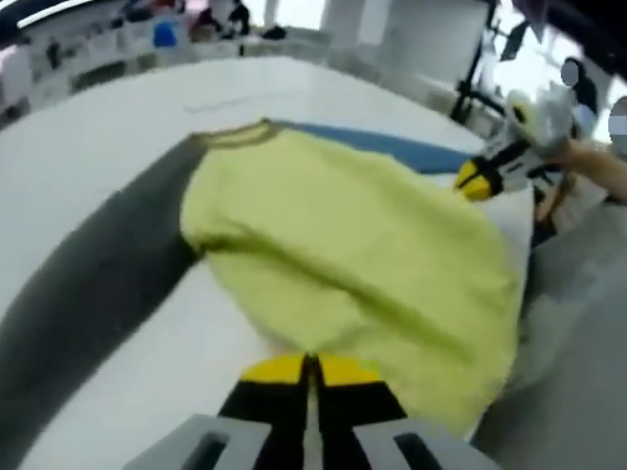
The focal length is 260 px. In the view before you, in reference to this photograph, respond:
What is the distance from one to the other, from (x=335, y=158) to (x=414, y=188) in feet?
0.357

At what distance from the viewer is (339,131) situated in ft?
1.359

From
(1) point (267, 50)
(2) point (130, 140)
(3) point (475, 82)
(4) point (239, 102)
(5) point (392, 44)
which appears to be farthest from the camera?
(5) point (392, 44)

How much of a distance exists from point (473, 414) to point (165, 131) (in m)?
0.490

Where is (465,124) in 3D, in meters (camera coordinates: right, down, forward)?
(1.148, -0.845, 1.641)

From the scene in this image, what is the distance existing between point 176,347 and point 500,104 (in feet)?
3.368

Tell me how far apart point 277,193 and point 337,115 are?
0.317 meters

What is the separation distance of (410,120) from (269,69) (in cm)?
52.2

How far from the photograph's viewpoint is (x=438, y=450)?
0.043 metres

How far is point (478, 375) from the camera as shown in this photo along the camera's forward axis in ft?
0.500

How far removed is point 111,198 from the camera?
0.706ft

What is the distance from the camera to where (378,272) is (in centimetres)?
21.0

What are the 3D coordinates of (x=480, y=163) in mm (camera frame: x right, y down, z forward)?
(205, -89, 271)

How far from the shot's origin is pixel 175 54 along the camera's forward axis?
1513 mm

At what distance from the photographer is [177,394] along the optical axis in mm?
118

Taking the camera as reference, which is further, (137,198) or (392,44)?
(392,44)

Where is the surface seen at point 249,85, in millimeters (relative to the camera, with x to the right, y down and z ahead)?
(-159, -382, 585)

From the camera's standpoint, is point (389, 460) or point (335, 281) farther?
point (335, 281)

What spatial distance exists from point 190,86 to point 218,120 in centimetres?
28.3

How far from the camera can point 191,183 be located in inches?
9.83

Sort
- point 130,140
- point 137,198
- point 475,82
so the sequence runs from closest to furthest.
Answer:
point 137,198 < point 130,140 < point 475,82

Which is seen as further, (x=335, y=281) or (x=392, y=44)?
(x=392, y=44)

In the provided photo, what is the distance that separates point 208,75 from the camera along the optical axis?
64.7 centimetres
